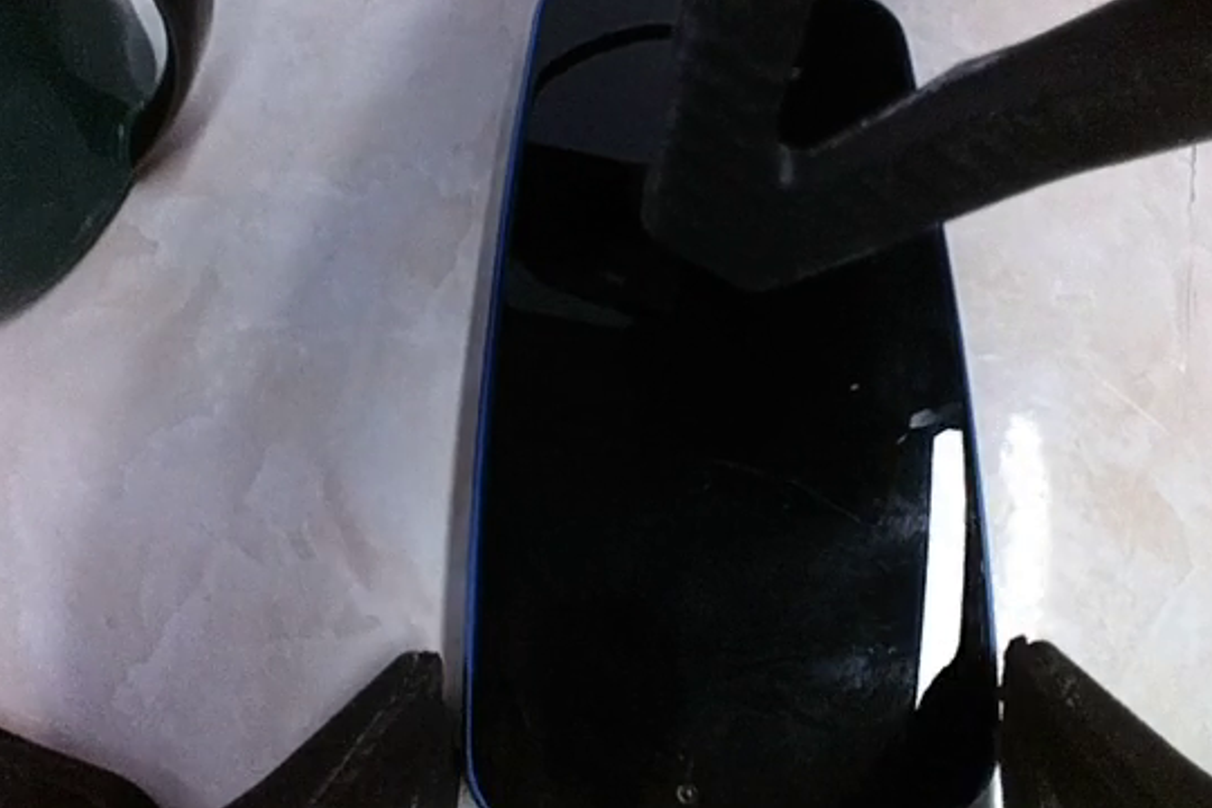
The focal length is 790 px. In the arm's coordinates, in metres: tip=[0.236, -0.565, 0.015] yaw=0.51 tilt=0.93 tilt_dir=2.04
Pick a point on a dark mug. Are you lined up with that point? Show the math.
Dark mug: pixel (86, 104)
Where the gripper would land if lowered vertically: (723, 694)
Gap right in the picture ≈ -0.113 m
Gap up in the picture ≈ 0.085 m
Picture right, in the arm's axes = (cos(yaw), sin(yaw)) = (cos(0.51), sin(0.51)) = (0.873, 0.488)
Picture up, in the arm's axes = (-sin(yaw), cos(yaw)) = (-0.488, 0.873)
Move = gap right × picture right + gap up × picture up = -0.113 × (0.873, 0.488) + 0.085 × (-0.488, 0.873) = (-0.140, 0.019) m
New position = tip + move = (0.236, -0.565) + (-0.140, 0.019) = (0.096, -0.546) m
Length of the move = √((-0.140)² + 0.019²) = 0.141 m
Lined up (within 0.02 m)? 0.141 ≥ 0.02, so no
